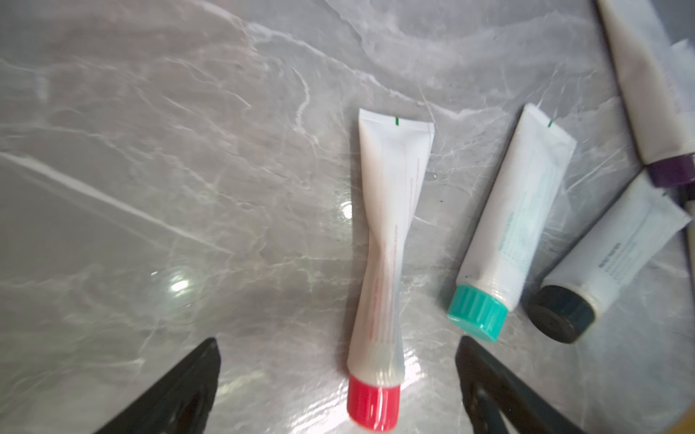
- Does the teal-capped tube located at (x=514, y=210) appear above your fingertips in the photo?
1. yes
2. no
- 1
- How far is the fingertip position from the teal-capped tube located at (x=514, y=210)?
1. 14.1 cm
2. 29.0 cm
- 1
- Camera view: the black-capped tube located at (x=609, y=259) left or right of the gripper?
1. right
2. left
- 1
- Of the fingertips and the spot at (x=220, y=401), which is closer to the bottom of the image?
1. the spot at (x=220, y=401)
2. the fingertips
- 1
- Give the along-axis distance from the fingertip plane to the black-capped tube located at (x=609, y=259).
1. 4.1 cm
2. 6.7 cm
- 2
